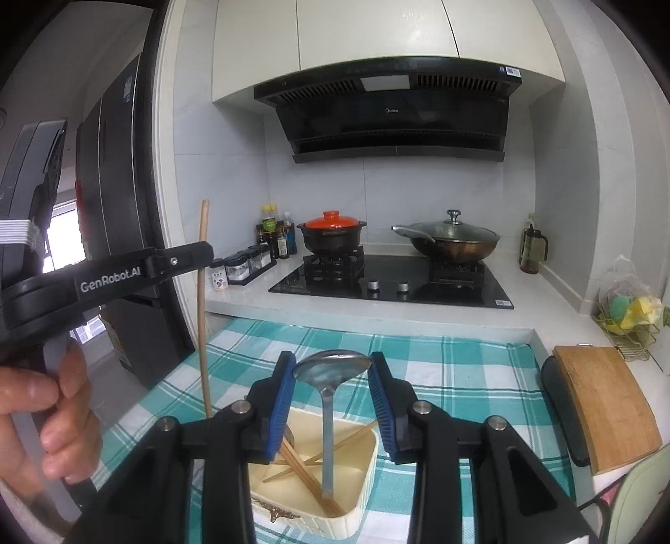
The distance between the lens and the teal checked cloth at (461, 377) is 46.5 centimeters.
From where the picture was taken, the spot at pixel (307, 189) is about 113.5 centimeters away.
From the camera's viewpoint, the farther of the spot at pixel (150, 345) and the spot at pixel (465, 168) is the spot at pixel (150, 345).
